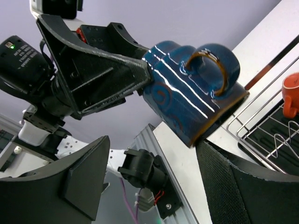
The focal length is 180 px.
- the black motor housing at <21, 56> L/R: left
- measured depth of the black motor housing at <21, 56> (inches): 9.1
